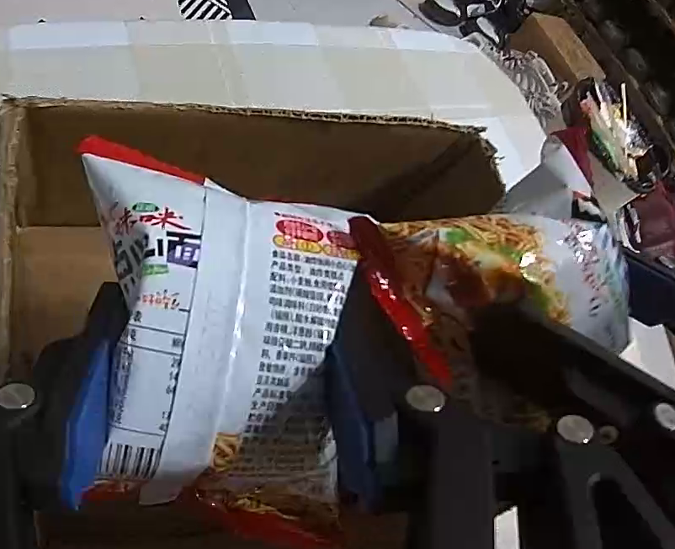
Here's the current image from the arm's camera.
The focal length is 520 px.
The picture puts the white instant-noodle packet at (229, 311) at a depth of 0.097 m.
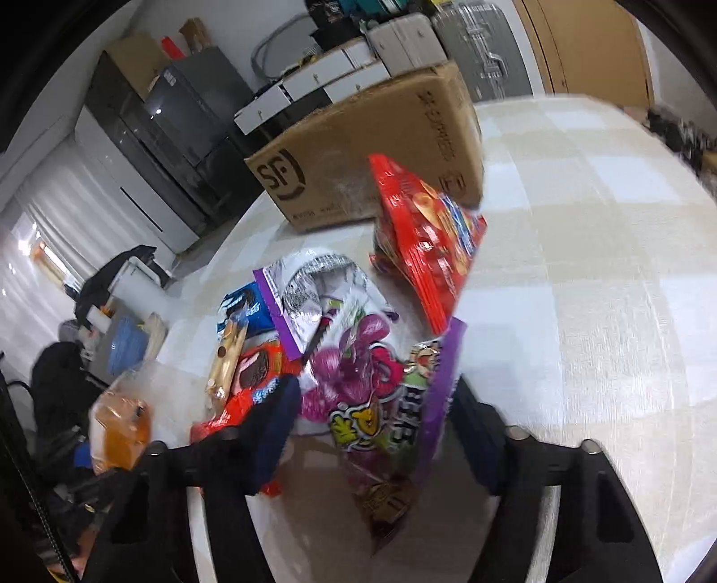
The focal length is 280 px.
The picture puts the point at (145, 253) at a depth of 1.257 m.
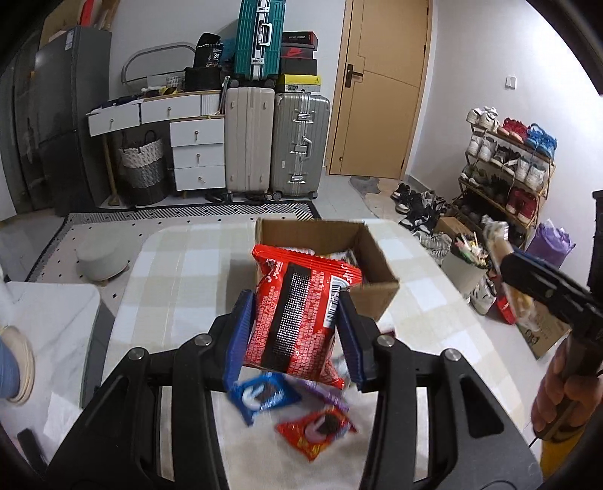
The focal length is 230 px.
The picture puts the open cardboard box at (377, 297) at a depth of 0.305 m.
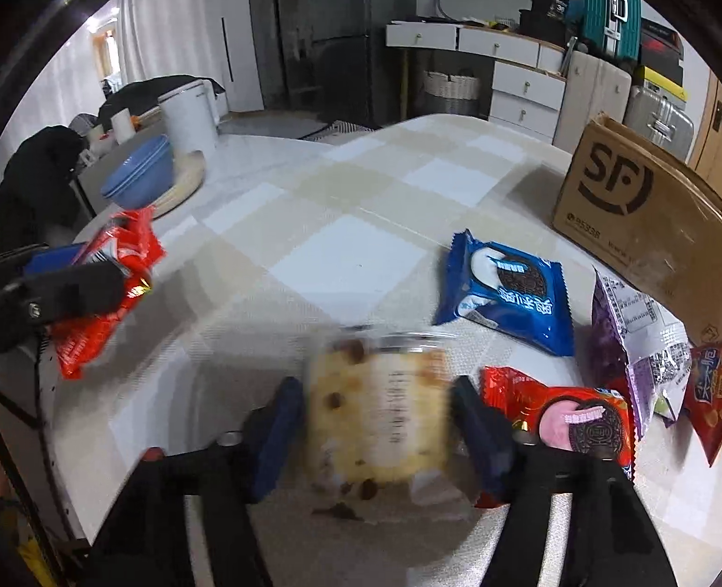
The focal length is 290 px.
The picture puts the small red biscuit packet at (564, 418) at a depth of 0.082 m.
